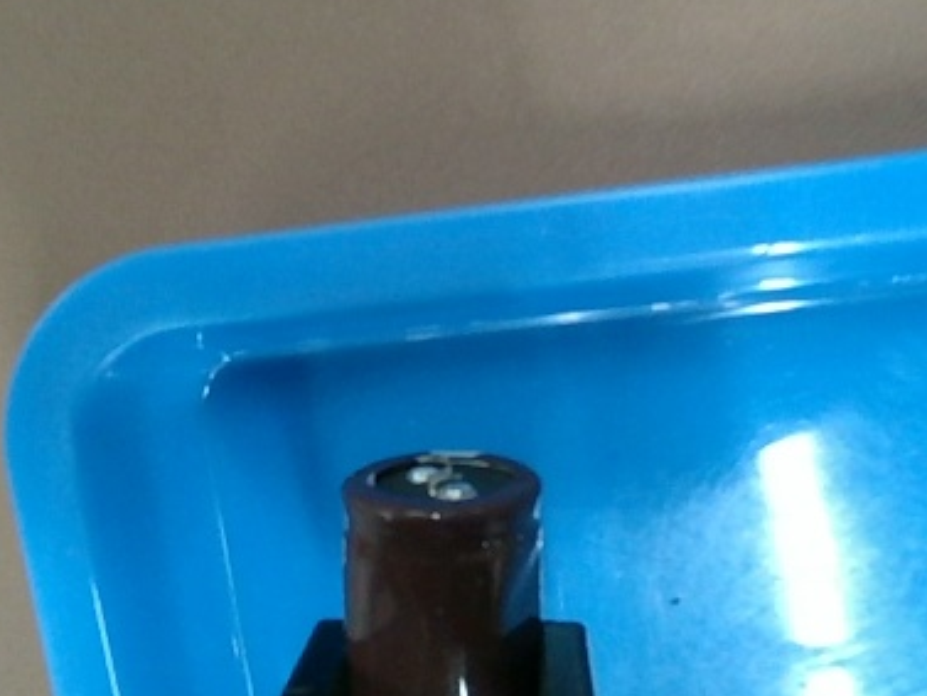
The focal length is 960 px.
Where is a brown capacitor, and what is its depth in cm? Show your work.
Pixel: (443, 660)
Edge pixels: (350, 676), (537, 676)
Size in the image = 537 - 350 = 187 px
Actual size ~ 2.7 cm
Depth = focal length * actual size / size in the image = 960 * 2.7 / 187 = 13.9 cm
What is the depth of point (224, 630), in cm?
19.5
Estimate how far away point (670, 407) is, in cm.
18.0
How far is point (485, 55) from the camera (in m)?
0.18
